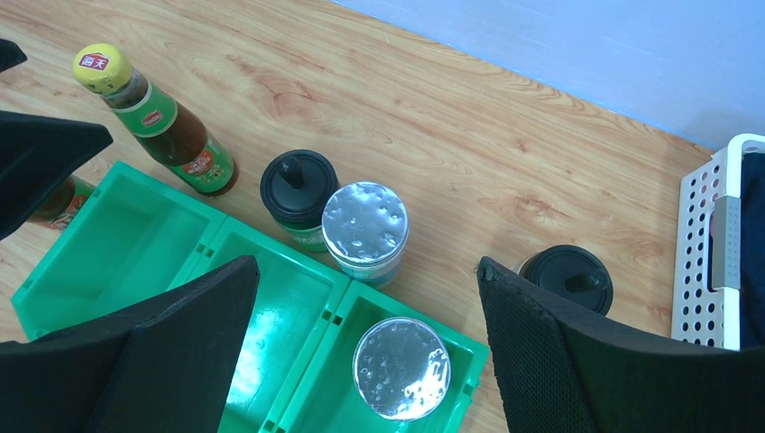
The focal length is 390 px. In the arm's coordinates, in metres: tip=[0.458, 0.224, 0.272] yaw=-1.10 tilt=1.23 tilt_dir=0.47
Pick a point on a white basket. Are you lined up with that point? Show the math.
White basket: at (705, 310)
Spot straight below the gripper: (375, 321)
Gap right in the image ≈ 0.281 m
Gap up in the image ≈ 0.006 m
Image right, in the arm's axes = (cos(yaw), sin(yaw)) = (cos(-1.10), sin(-1.10)) = (0.454, -0.891)
Image up, in the arm's axes = (-sin(yaw), cos(yaw)) = (0.891, 0.454)
Move = gap right × image right + gap up × image up = 0.281 × (0.454, -0.891) + 0.006 × (0.891, 0.454) = (0.133, -0.248) m
Goal = tip + move = (0.458, 0.224) + (0.133, -0.248) = (0.591, -0.024) m
Distance to move = √(0.133² + (-0.248)²) = 0.281 m
Lined up (within 0.02 m)? 0.281 ≥ 0.02, so no
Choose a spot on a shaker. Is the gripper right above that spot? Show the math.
Shaker: at (299, 180)
Spot straight below the gripper: (375, 321)
Gap right in the image ≈ -0.056 m
Gap up in the image ≈ 0.093 m
Image right, in the arm's axes = (cos(yaw), sin(yaw)) = (cos(-1.10), sin(-1.10)) = (0.454, -0.891)
Image up, in the arm's axes = (-sin(yaw), cos(yaw)) = (0.891, 0.454)
Move = gap right × image right + gap up × image up = -0.056 × (0.454, -0.891) + 0.093 × (0.891, 0.454) = (0.057, 0.092) m
Goal = tip + move = (0.458, 0.224) + (0.057, 0.092) = (0.515, 0.316) m
Distance to move = √(0.057² + 0.092²) = 0.108 m
Lined up (within 0.02 m)? 0.108 ≥ 0.02, so no
